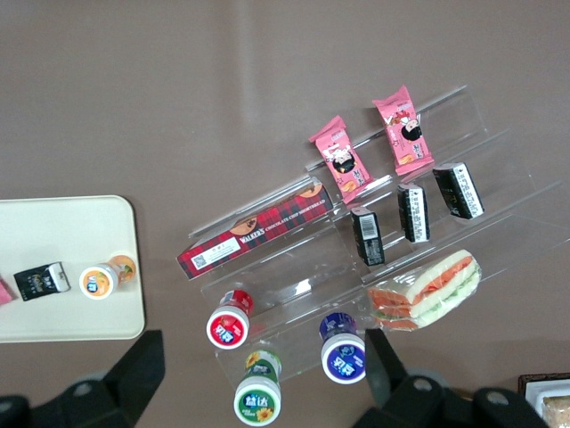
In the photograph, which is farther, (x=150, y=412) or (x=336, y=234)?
(x=150, y=412)

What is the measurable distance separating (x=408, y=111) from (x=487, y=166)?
0.19 metres

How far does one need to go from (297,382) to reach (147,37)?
2.186ft

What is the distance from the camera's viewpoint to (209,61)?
0.57 metres

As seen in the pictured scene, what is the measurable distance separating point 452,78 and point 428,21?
0.10 metres

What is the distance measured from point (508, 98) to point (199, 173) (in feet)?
1.76

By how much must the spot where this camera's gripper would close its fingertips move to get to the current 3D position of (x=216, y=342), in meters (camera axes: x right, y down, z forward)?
(-0.086, 0.117, 0.298)

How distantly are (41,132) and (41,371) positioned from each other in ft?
1.47

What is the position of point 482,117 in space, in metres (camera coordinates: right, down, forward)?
(0.324, -0.163, 0.571)

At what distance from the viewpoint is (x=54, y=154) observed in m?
0.60

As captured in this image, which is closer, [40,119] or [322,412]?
[40,119]

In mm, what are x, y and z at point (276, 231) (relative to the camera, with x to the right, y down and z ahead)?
(-18, 24, 496)

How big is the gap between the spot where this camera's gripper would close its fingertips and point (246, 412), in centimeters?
29.9

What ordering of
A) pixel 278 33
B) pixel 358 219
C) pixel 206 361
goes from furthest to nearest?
pixel 206 361 → pixel 278 33 → pixel 358 219

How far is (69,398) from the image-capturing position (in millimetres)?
92

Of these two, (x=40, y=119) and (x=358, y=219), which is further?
(x=40, y=119)

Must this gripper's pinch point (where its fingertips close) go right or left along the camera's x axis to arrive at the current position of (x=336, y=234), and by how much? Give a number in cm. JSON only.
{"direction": "right", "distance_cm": 9.0}

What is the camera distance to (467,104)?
0.57m

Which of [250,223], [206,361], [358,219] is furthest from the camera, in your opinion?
[206,361]

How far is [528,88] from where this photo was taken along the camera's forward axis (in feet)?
1.85

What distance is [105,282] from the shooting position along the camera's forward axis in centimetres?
53.7

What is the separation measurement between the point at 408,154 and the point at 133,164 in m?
0.46

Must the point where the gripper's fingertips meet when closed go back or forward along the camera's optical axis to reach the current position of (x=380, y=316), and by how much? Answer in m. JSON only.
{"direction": "forward", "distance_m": 0.280}

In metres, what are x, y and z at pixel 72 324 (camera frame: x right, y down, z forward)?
(-0.404, 0.205, 0.635)

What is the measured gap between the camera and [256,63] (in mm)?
570

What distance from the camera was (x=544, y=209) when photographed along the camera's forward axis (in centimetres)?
58.6

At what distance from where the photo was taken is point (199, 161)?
59.3 centimetres
